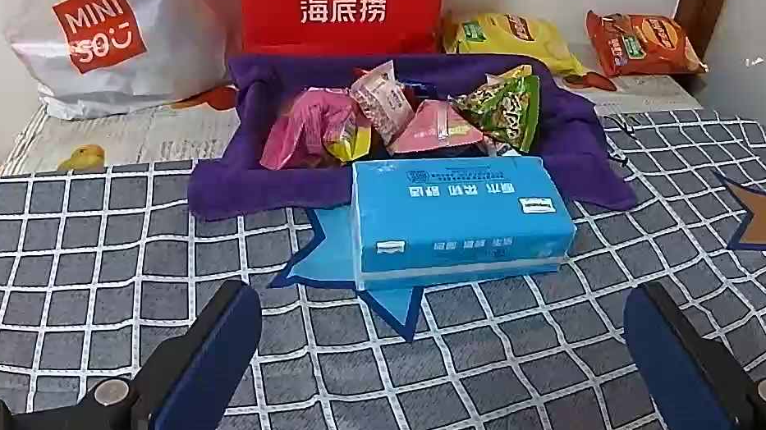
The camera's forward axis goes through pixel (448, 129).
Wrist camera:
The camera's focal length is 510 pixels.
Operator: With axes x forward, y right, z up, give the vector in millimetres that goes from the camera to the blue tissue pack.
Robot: (346, -10, -48)
